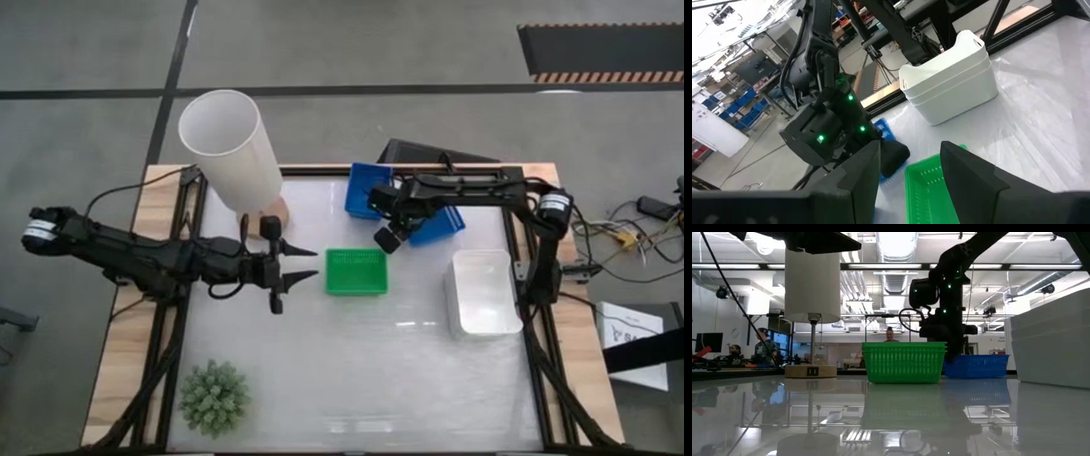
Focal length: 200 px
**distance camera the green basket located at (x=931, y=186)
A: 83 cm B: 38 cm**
B

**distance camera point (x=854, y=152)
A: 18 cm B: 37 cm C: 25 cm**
B

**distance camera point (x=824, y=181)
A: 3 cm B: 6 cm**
B

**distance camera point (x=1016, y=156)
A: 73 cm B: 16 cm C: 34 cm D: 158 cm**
C

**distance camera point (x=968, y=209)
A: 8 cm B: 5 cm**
A

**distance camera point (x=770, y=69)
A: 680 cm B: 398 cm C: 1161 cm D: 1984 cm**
B

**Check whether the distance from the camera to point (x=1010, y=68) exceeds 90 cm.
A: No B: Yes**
A

